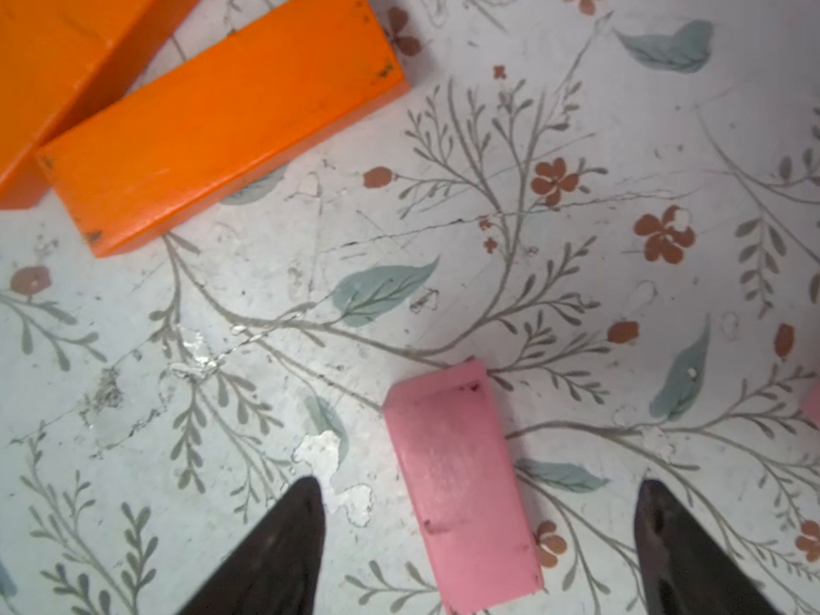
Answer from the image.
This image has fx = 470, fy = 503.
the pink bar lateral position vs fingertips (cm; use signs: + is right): -0.5
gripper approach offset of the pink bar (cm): 2.4
